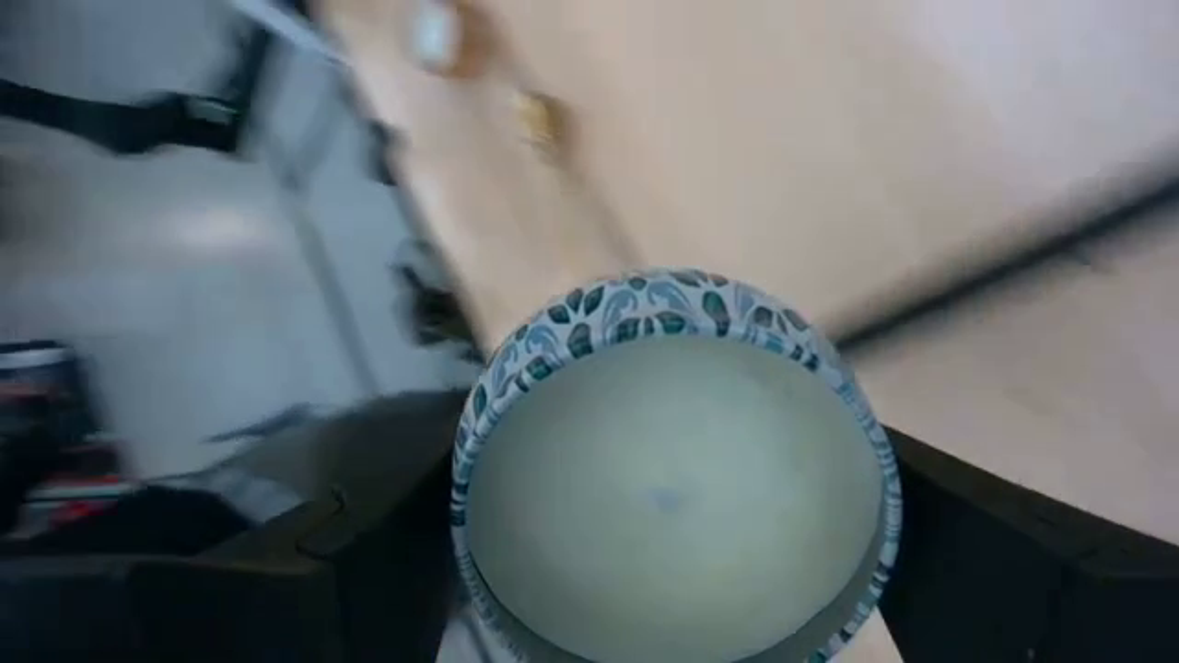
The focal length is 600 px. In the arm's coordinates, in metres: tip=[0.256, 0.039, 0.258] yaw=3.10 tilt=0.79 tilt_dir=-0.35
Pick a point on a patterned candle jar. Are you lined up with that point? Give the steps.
Patterned candle jar: pixel (673, 507)
Going straight down, the gripper lands at: (649, 436)
Error right in the image ~ 0.016 m
Error up in the image ~ -0.004 m
Image right, in the arm's axes = (cos(yaw), sin(yaw)) = (cos(3.10), sin(3.10)) = (-0.999, 0.042)
Image up, in the arm's axes = (-sin(yaw), cos(yaw)) = (-0.042, -0.999)
Move = error right * image right + error up * image up = 0.016 * (-0.999, 0.042) + (-0.004) * (-0.042, -0.999) = (-0.016, 0.005) m
Goal = tip + move = (0.256, 0.039) + (-0.016, 0.005) = (0.240, 0.044) m
Length of the move = sqrt((-0.016)**2 + 0.005**2) = 0.017 m
Lined up (within 0.02 m)? 0.017 < 0.02, so yes
